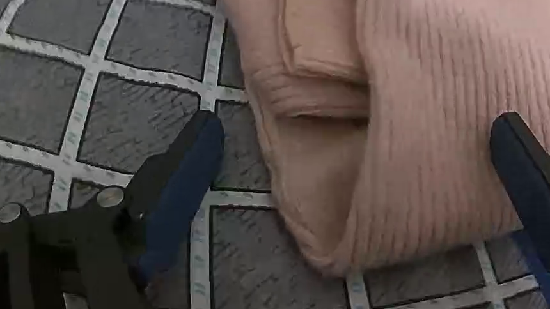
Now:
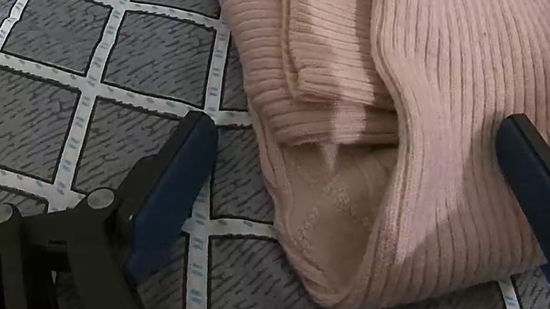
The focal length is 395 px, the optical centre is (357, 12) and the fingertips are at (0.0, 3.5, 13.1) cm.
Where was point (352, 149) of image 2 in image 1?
[341, 122]
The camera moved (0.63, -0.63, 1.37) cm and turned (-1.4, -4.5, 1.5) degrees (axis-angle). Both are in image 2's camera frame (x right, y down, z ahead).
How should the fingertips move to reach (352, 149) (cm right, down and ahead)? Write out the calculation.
In image 1: (341, 122)
Lens distortion: small
Corrected for the turn = (341, 122) rotated by (1.4, 4.5, -1.5) degrees = (375, 112)
Disparity in y = 112 - 149 = -37 px
Pixels from centre = 112 - 12 = 100 px
Depth = (focal length * move down - pixels from centre * move ahead) / disparity = (395 * (-0.63) - 100 * 1.37) / (-37) = (-248.85 - 137) / (-37) = -385.85 / (-37) = 10.4 cm
Right of the camera ~ -0.1 cm
Down from the camera ~ 3.8 cm
From the fingertips = (right, down, depth) - fingertips = (-0.1, 3.8, 10.4) - (0.0, 3.5, 13.1) = (-0.1, 0.3, -2.7) cm
Between the fingers? maybe
